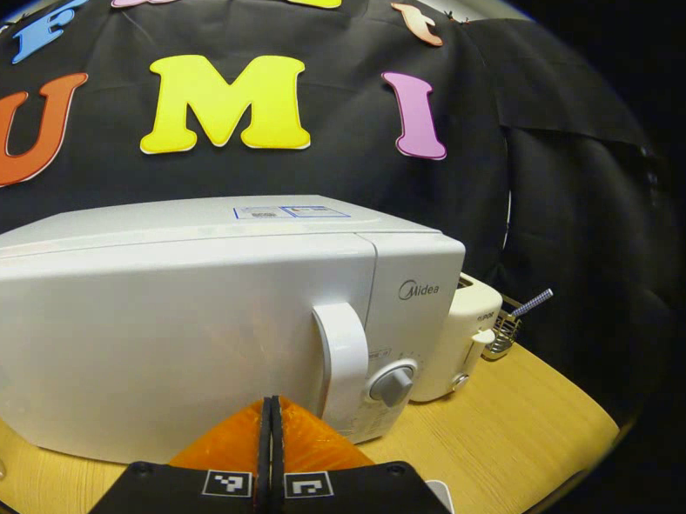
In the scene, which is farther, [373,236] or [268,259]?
[373,236]

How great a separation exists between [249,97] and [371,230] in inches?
19.52

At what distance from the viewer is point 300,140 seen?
523mm

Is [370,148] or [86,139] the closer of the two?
[86,139]

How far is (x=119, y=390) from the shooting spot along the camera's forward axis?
0.10m

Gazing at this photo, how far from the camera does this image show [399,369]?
17.1cm

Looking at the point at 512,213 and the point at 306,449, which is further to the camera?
the point at 512,213

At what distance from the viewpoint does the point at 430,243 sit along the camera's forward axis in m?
0.15

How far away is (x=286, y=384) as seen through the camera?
0.14m

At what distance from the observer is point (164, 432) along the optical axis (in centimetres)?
11.6

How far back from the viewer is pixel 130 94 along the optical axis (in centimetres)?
32.8

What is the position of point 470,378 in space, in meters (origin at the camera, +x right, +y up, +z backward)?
(0.205, -0.197, -0.353)

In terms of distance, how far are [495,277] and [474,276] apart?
0.400 ft

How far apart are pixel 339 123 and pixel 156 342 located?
594 millimetres

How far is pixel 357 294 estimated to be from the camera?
13.6 cm

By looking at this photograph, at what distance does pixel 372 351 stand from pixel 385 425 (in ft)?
0.44

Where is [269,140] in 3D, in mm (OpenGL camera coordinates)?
(-132, 266, -493)
